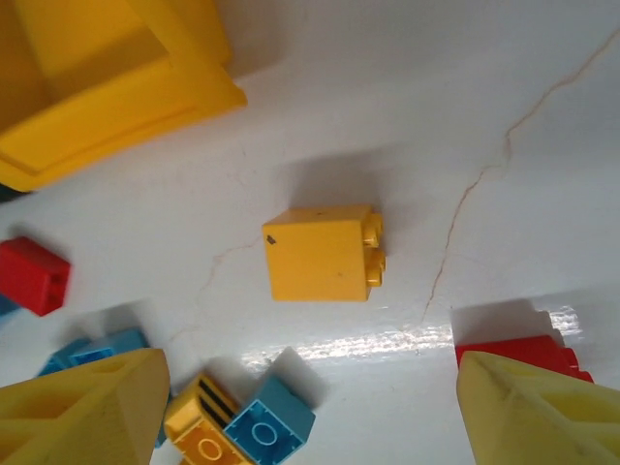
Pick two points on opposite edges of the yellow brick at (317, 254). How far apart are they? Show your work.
Actual size ~ 4.9 cm
Edges: (265, 256), (385, 252)
Size in the image = sqrt((385 - 265)**2 + (256 - 252)**2) = 120 px
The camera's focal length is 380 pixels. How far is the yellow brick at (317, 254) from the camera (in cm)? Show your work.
Depth = focal length * actual size / size in the image = 380 * 4.9 / 120 = 15.5 cm
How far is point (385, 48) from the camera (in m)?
0.146
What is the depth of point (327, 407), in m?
0.196
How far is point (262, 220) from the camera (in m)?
0.179
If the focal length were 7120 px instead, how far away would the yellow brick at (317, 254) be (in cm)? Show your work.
Depth = focal length * actual size / size in the image = 7120 * 4.9 / 120 = 290.7 cm
